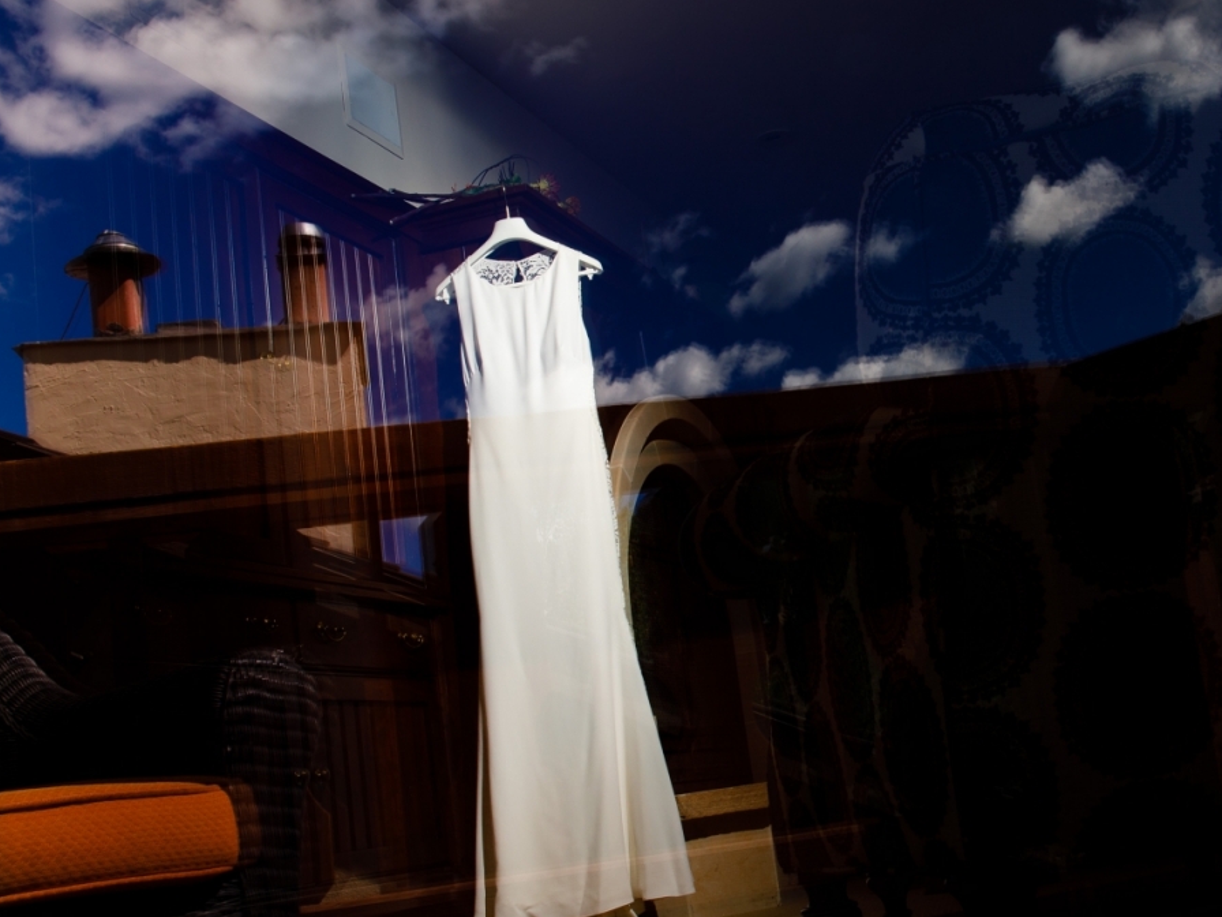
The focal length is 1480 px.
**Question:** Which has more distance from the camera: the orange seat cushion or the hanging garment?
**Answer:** the hanging garment

